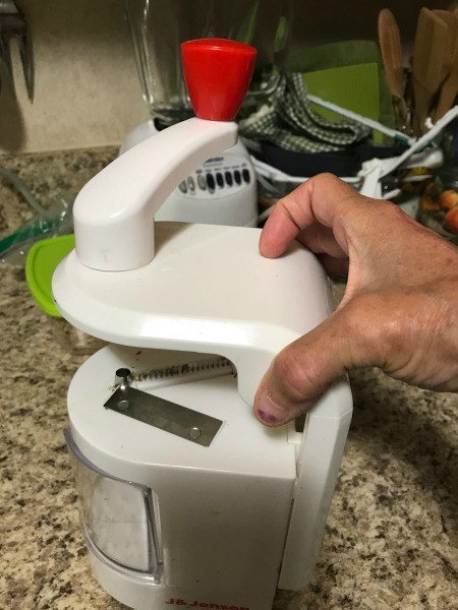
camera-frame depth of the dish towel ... 70.5 centimetres
